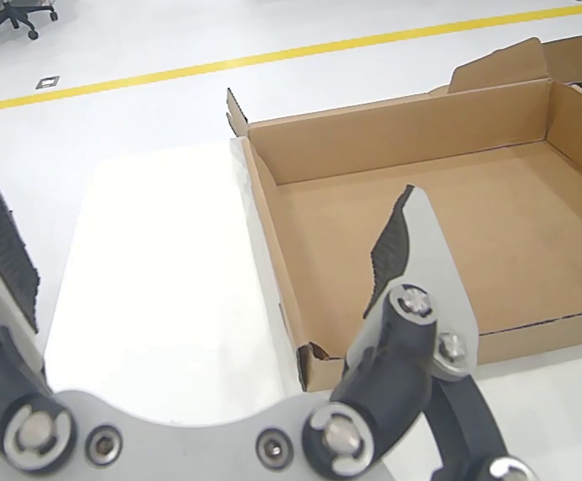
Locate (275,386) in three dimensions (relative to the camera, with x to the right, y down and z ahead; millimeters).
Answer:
(-13, 103, 313)

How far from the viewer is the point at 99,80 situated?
194.3 cm

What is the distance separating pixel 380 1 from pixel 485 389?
2.641m

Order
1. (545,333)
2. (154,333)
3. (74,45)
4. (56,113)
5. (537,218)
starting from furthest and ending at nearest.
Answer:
(74,45) → (56,113) → (537,218) → (154,333) → (545,333)

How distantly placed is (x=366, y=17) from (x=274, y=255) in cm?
241.1

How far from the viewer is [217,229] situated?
0.405 metres

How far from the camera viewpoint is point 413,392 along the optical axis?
80mm

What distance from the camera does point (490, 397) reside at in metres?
0.310

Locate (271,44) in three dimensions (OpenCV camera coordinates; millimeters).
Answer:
(-83, -1073, 2127)

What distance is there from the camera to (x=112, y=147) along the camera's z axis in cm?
157.4

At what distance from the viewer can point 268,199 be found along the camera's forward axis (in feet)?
1.211

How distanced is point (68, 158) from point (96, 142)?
0.463 feet

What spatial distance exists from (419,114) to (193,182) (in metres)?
0.244

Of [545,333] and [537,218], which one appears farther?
[537,218]

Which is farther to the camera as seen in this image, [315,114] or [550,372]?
[315,114]

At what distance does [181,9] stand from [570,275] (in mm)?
2795

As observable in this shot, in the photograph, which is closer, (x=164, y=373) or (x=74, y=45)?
(x=164, y=373)

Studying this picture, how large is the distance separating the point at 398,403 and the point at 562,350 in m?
0.304

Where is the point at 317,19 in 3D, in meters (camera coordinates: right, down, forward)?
(0.182, -1.281, 2.281)

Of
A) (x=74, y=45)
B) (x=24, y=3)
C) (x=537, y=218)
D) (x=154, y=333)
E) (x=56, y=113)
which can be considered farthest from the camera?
(x=24, y=3)

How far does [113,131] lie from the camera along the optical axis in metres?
1.637

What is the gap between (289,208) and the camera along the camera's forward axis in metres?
0.415

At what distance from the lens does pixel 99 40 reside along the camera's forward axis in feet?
7.362
